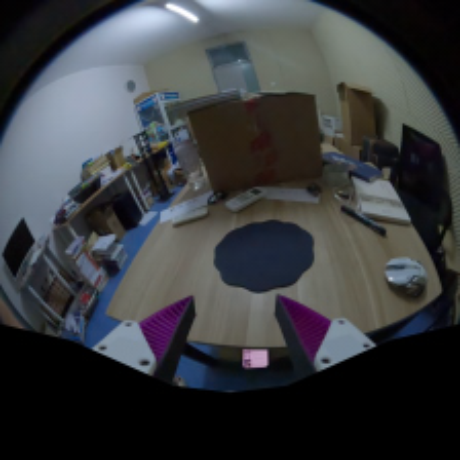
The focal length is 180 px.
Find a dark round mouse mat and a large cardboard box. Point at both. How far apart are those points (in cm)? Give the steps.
Dark round mouse mat: pixel (265, 253), depth ≈ 36.9 cm
Large cardboard box: pixel (255, 140), depth ≈ 51.8 cm
Offset across the image ≈ 33.3 cm
Depth offset = 51.8 − 36.9 = 14.9 cm
Distance = √(offset across the image² + depth offset²) = √(33.3² + 14.9²) = 36.5 cm
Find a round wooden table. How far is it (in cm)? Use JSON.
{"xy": [185, 278], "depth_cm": 36.8}
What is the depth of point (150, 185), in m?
2.689
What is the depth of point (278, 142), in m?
0.516
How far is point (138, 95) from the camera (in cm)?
267.1
